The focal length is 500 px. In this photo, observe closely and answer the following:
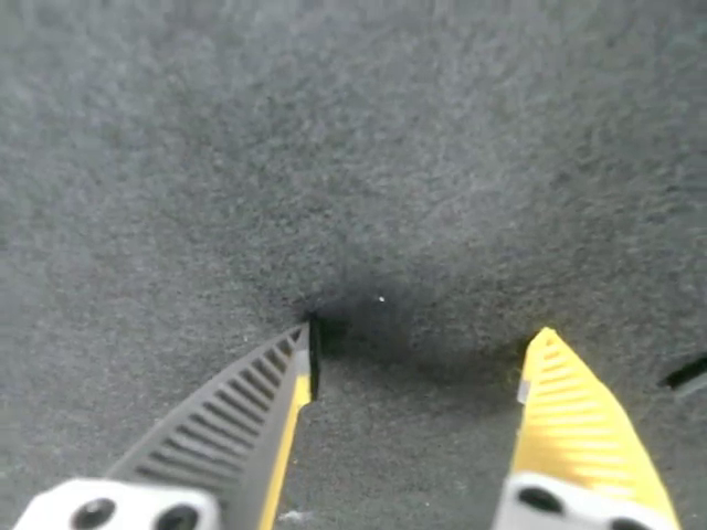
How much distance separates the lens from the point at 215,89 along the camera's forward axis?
149 mm

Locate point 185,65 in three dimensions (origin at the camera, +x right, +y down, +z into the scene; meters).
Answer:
(-0.045, -0.056, 0.145)

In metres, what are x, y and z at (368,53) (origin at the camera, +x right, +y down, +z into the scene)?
(0.007, -0.057, 0.139)

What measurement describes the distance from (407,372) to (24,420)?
0.672 feet

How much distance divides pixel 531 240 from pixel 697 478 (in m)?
0.18

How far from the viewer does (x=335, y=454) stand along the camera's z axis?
0.26m

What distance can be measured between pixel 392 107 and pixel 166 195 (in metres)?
0.08

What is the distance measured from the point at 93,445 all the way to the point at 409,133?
0.24 m

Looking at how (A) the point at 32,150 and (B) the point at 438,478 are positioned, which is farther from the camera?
(B) the point at 438,478

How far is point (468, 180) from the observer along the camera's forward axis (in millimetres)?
160

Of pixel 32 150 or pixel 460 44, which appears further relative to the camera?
pixel 32 150

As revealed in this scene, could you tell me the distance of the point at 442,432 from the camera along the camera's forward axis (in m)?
0.24

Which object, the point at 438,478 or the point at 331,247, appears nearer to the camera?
the point at 331,247

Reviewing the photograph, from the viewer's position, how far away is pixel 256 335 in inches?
8.33

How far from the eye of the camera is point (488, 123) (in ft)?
0.48

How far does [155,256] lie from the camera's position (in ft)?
0.62

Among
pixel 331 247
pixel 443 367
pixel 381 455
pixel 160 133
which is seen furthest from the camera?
pixel 381 455

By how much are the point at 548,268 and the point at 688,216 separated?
0.04m

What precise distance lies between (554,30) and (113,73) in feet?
0.41

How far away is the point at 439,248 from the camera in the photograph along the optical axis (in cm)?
17.7

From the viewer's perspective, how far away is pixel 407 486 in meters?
0.28

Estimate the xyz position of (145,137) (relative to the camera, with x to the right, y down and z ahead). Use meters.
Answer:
(-0.062, -0.039, 0.160)

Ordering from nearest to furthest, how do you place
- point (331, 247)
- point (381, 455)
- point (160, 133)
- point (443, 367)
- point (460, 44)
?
1. point (460, 44)
2. point (160, 133)
3. point (331, 247)
4. point (443, 367)
5. point (381, 455)
